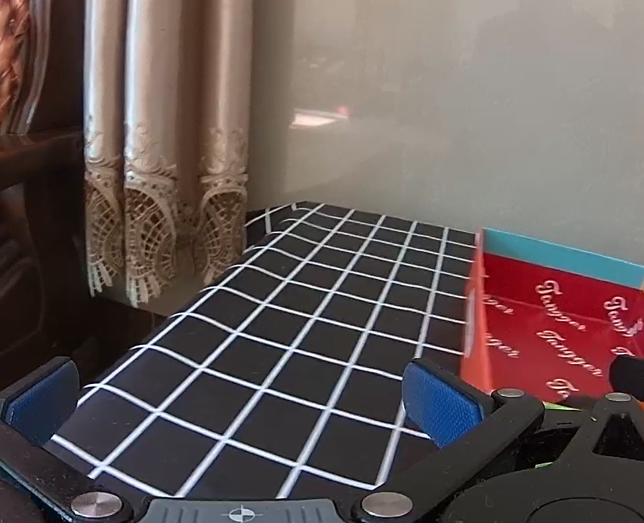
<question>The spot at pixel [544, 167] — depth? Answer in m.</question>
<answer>0.564 m.</answer>
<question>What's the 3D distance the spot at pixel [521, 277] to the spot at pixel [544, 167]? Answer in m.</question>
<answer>0.239 m.</answer>
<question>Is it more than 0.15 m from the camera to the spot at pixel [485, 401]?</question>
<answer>Nope.</answer>
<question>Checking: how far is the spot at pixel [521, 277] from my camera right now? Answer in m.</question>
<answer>0.394 m.</answer>
